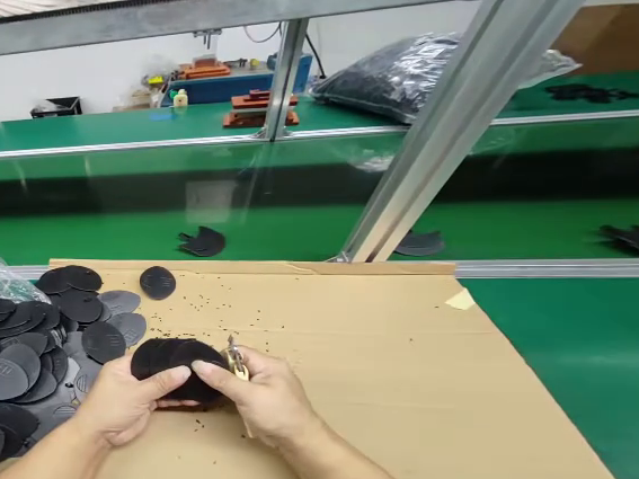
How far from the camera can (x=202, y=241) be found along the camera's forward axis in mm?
573

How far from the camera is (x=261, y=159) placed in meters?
1.082

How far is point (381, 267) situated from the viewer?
0.571 metres

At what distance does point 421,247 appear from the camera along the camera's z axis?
65.2cm

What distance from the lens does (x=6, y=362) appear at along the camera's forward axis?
0.254 m

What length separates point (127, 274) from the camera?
1.518 ft

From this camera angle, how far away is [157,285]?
457mm

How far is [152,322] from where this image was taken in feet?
1.348

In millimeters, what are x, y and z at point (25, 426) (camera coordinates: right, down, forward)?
(-247, 234, 235)

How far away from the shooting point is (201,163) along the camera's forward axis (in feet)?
5.541
